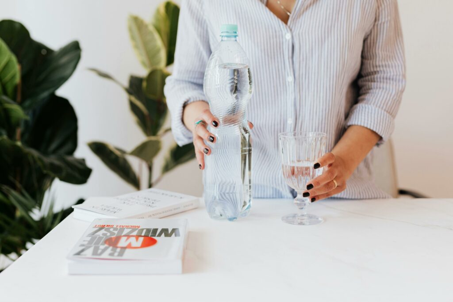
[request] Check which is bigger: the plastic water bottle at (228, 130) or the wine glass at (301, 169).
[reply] plastic water bottle
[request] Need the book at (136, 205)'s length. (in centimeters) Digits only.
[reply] 20.7
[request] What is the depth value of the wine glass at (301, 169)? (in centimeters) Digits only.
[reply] 111.9
